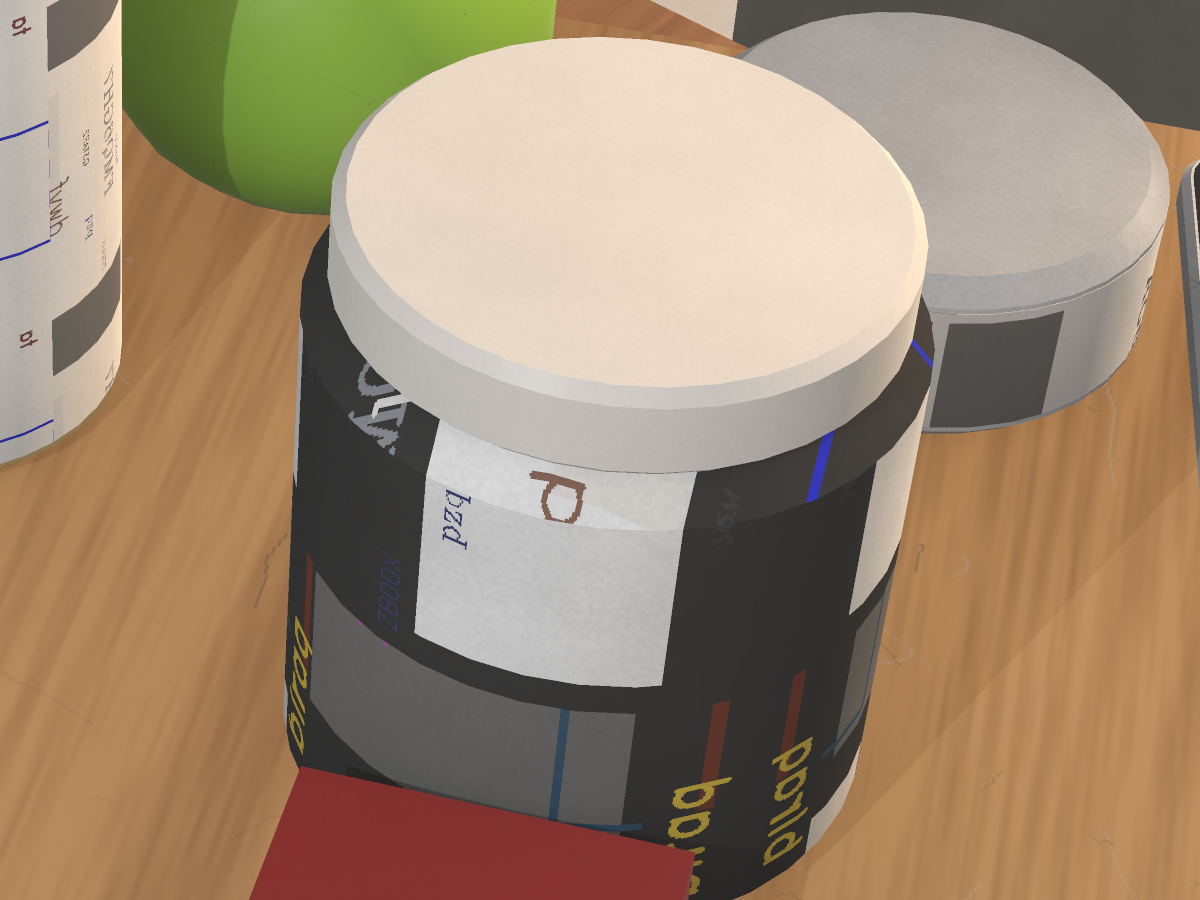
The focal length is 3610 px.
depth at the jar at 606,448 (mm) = 469
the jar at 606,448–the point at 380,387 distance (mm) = 35
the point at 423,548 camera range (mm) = 486
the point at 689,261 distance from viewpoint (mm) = 485
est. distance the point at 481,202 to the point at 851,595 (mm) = 76
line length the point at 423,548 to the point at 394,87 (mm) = 145
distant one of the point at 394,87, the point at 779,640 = point at 394,87
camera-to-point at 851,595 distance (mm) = 504
